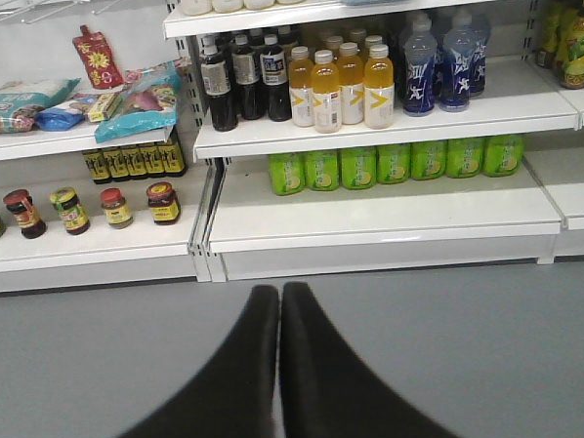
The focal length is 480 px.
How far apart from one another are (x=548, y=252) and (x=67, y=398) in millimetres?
1255

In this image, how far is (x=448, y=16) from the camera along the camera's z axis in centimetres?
109.0

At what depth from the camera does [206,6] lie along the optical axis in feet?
3.270

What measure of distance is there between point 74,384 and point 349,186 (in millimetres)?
878

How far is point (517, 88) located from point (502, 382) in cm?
71.3

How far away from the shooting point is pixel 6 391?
1166 mm

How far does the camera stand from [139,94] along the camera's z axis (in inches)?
48.55

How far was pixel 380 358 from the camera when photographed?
1138 millimetres

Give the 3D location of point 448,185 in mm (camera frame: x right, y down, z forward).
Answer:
(443, -94, 1375)

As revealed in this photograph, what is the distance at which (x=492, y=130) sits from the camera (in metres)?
1.128

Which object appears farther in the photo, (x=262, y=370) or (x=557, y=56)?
(x=557, y=56)

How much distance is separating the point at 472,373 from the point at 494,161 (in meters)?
0.587

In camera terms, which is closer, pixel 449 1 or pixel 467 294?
pixel 449 1

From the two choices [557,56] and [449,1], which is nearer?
[449,1]

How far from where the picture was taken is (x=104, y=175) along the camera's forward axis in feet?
5.137

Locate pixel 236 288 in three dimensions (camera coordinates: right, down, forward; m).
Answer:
(-0.157, 0.197, 1.369)

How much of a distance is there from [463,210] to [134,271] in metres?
0.919

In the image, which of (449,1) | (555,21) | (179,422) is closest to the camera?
(179,422)

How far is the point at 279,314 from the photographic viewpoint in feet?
0.329

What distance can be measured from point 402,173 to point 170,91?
26.93 inches

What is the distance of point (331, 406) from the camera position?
2.73 inches

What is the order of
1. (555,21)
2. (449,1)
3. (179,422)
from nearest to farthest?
(179,422) → (449,1) → (555,21)

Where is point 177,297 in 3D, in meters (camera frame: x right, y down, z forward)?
(-0.323, 0.220, 1.357)
